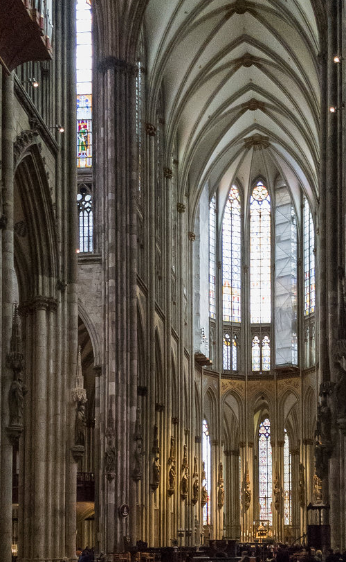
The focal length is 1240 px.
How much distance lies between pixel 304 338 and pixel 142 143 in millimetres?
21806

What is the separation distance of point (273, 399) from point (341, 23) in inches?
1552

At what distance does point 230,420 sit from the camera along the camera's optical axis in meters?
65.8

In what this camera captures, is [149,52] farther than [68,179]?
Yes

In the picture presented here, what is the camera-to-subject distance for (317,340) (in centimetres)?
5908

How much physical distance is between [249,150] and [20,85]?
127ft

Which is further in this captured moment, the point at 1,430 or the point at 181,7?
the point at 181,7

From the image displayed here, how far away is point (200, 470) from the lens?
61.1 meters

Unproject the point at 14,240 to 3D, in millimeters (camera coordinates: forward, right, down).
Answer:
(29557, -3796, -976)

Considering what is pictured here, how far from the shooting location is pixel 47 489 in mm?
29111

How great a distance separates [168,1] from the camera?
148 ft

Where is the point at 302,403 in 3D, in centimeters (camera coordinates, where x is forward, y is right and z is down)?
(6363, 661, 623)

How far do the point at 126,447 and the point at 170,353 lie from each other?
1216 centimetres

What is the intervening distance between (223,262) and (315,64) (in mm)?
20120

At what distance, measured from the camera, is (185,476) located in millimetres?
55518

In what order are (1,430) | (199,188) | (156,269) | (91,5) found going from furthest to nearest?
1. (199,188)
2. (156,269)
3. (91,5)
4. (1,430)

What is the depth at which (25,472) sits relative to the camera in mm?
29023

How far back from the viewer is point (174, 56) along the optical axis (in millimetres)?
49145

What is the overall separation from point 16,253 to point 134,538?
1385 cm

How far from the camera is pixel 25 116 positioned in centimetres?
2759

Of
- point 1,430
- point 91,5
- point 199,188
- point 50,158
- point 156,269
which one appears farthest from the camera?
point 199,188

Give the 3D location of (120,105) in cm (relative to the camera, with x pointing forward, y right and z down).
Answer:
(4028, -173, -573)
